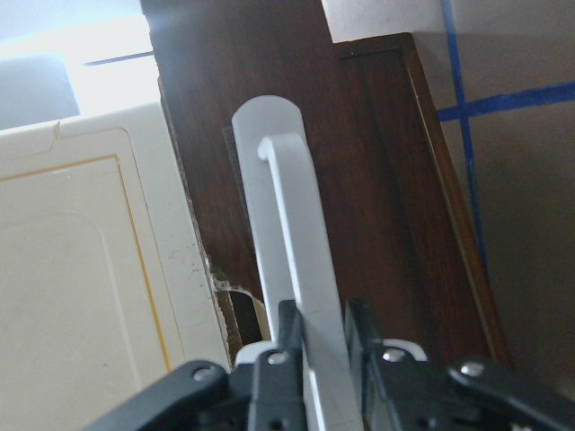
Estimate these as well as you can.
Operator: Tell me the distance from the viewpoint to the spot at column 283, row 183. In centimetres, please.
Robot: The camera is 14.5 cm from the spot at column 283, row 183.
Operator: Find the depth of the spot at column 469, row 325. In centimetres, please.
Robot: The camera is 32.1 cm from the spot at column 469, row 325.
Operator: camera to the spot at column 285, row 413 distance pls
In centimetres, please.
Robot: Around 8.0 cm.
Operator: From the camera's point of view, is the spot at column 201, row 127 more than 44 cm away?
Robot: No.
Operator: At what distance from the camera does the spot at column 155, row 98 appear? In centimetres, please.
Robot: Close to 30.7 cm.
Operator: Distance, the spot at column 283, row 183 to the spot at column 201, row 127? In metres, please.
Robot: Best guess: 0.091 m.
